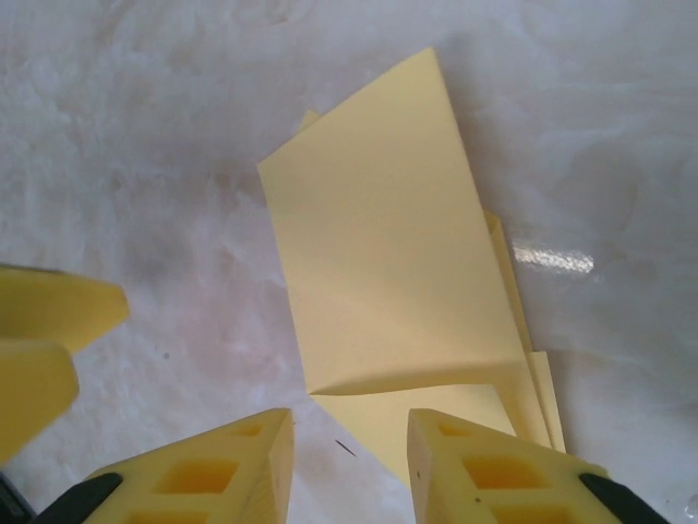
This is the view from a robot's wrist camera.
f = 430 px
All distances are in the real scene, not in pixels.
Say how far the spot at (241, 272) is from the spot at (578, 169). A rough figure will do.
~14 cm
Please tell me the depth of the spot at (652, 40) as seen from the camera. A rough figure will do.
~11 cm
Which is the far one, the spot at (131, 75) or the spot at (578, 169)?
The spot at (131, 75)
How far does the spot at (661, 75) lie from the point of view of this shot? A rough figure will do.
~11 cm
Out of the spot at (44, 298) and the spot at (676, 191), which is closer in?
The spot at (676, 191)
